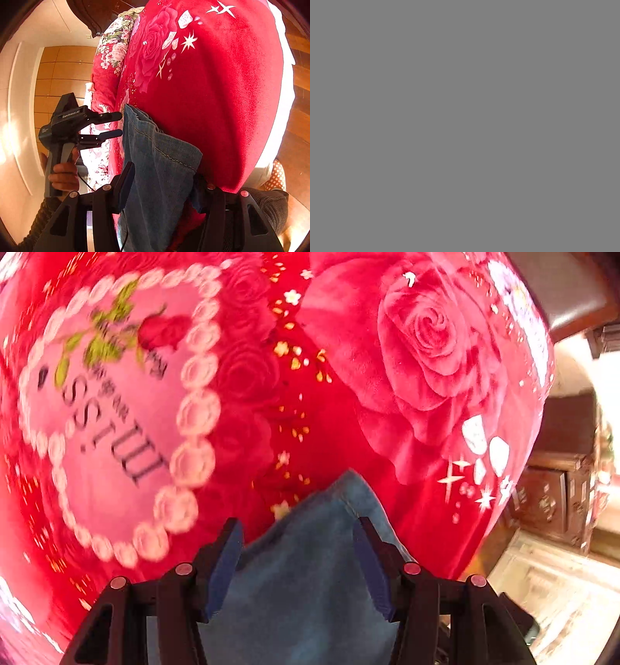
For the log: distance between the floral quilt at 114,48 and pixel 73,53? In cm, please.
240.4 centimeters

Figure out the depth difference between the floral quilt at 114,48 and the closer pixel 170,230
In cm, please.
45.8 centimeters

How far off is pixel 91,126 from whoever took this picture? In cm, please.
72.0 centimeters

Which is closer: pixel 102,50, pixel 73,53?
pixel 102,50

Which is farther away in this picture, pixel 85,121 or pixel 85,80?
pixel 85,80

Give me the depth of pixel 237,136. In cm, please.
7.4 centimeters

